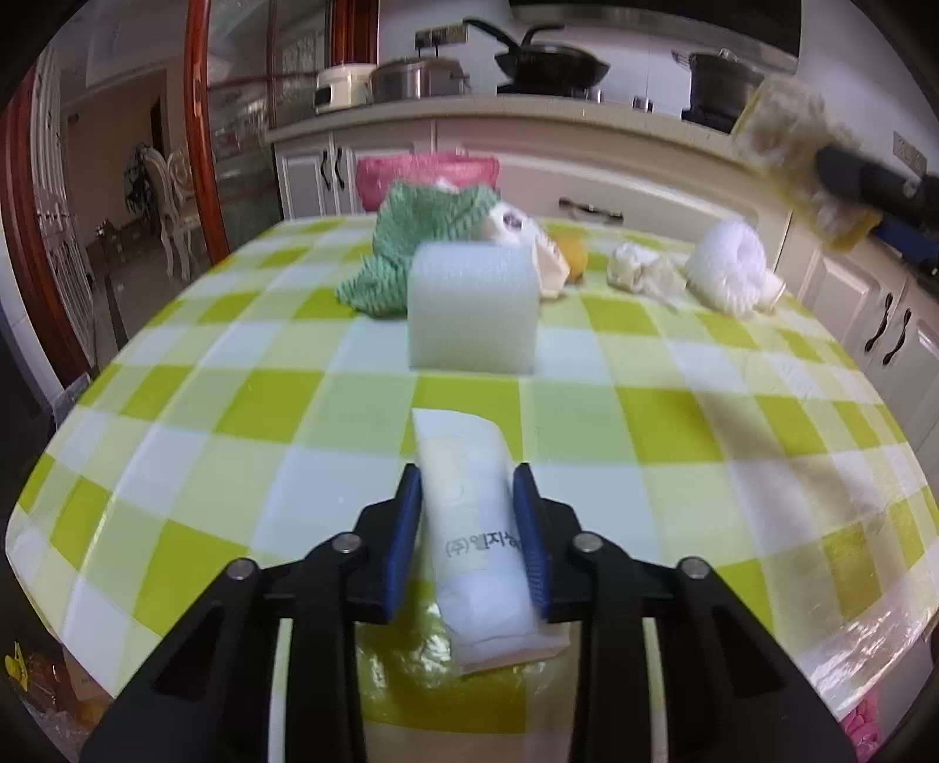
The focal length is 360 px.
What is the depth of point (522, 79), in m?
0.66
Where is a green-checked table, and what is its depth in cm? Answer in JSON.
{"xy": [234, 411], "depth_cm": 17.8}
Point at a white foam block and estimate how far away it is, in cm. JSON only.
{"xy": [472, 306], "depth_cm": 18.1}
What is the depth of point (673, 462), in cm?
15.7
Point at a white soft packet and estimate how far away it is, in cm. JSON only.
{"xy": [469, 528], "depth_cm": 10.4}
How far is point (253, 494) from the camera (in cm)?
13.9
